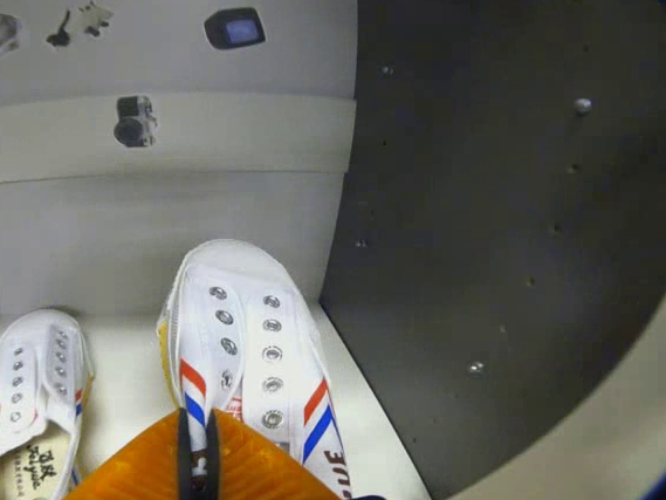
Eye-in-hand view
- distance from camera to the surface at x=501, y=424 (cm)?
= 17.2
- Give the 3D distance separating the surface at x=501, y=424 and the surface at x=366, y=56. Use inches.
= 11.7
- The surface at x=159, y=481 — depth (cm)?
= 8.0
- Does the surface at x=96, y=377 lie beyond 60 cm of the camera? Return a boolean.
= False
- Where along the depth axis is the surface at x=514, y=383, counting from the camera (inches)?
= 6.7
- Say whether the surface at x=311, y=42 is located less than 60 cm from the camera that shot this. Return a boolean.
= True
